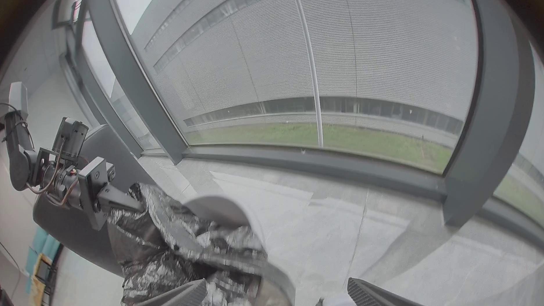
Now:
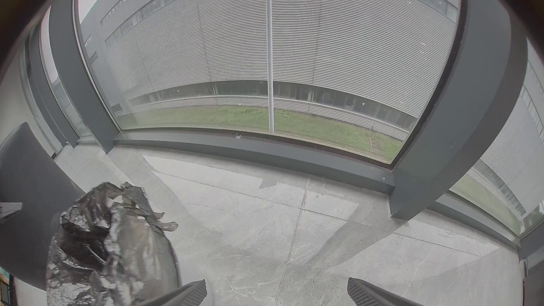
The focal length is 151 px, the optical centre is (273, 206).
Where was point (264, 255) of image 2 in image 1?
[331, 255]
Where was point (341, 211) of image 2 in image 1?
[399, 219]
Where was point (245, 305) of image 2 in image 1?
[312, 297]
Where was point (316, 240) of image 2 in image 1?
[377, 243]
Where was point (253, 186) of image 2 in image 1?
[319, 196]
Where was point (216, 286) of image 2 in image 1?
[286, 280]
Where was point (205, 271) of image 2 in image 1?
[279, 266]
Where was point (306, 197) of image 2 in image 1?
[365, 205]
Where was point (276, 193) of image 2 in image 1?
[340, 202]
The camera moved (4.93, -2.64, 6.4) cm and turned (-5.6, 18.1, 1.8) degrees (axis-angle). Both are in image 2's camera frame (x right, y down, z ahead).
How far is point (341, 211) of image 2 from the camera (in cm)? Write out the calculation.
In image 1: (399, 219)
Lens distortion: too large to triangulate
Depth ≈ 37.9 cm
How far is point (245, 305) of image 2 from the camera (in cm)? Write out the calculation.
In image 1: (312, 297)
Lens distortion: too large to triangulate
Depth ≈ 27.4 cm
